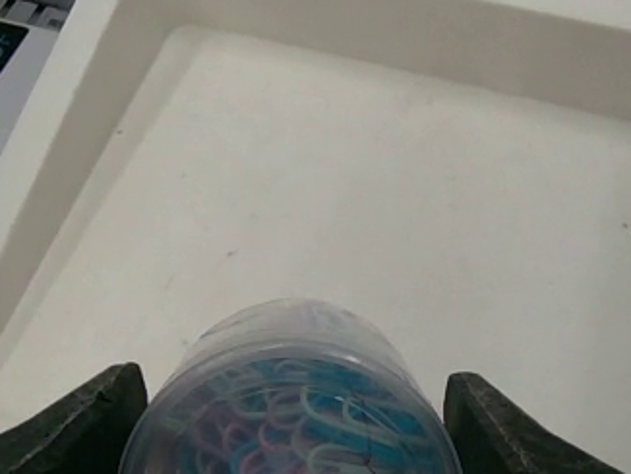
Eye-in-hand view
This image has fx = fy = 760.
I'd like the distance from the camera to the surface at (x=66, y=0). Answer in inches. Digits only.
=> 27.0
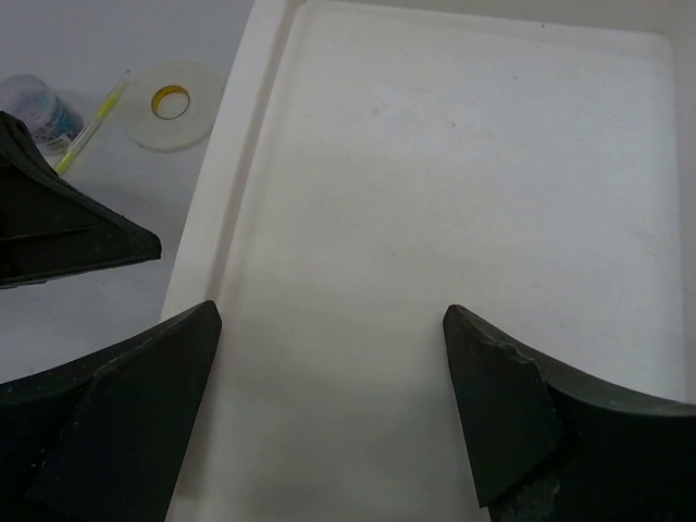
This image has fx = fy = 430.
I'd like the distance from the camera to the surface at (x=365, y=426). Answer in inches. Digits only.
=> 5.5
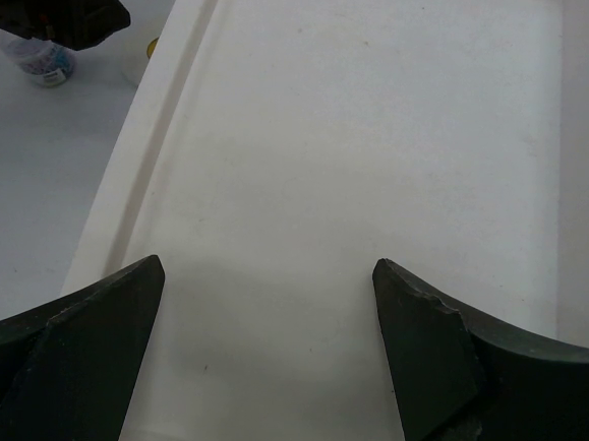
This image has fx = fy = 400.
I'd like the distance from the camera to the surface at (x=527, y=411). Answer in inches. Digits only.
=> 2.3
